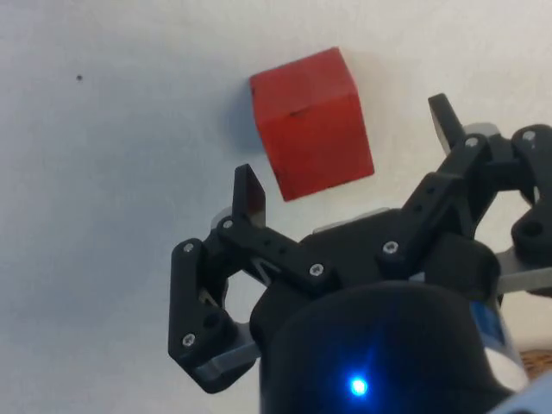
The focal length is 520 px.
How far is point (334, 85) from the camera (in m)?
0.24
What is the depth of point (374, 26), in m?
0.27
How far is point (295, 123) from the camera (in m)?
0.24
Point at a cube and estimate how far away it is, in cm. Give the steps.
Location: (310, 120)
Edge pixels: (291, 62), (333, 187)
Size in the image = √((333 - 291)² + (187 - 62)²) = 132 px
Actual size ≈ 6.6 cm
Distance = focal length · actual size / size in the image = 520 · 6.6 / 132 = 26.0 cm
